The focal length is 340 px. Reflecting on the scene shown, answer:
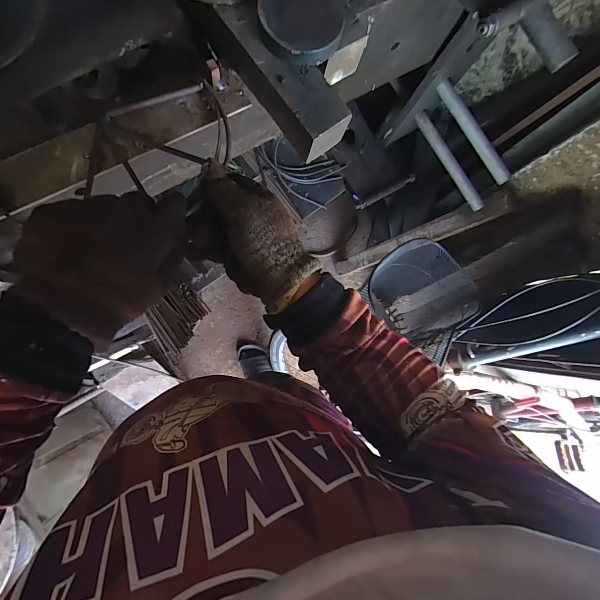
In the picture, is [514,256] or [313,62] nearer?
[313,62]

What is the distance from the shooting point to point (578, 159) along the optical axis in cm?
69.6

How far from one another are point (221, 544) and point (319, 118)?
34.5cm

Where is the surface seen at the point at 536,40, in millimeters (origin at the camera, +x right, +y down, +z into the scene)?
(335, -367, 485)

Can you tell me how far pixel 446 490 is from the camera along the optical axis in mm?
228

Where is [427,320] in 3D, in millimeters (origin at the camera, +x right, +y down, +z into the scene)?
(389, 63, 1048)

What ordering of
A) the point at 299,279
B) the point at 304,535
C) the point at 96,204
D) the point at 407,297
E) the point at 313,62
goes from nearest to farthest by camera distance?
the point at 304,535 → the point at 96,204 → the point at 299,279 → the point at 313,62 → the point at 407,297

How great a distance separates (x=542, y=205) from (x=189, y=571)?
0.962 meters

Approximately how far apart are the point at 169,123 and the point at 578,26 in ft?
2.810

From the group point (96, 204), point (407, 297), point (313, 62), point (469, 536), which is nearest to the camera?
point (469, 536)

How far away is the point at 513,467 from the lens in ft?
0.746

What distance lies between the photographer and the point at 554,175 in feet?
2.491

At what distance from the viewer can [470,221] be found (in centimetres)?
91.7

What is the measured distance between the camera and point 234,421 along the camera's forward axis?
0.967 ft

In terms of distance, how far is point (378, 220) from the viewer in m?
1.316

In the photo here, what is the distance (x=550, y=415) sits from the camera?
3.456 ft

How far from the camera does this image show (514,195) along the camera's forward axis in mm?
855

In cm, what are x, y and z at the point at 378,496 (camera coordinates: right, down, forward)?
(4.7, 11.7, 20.5)

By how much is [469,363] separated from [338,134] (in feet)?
1.901

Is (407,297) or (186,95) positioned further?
(407,297)

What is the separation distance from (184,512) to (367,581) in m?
0.136

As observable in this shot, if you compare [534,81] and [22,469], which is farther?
[534,81]

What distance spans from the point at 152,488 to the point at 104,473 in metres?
0.055
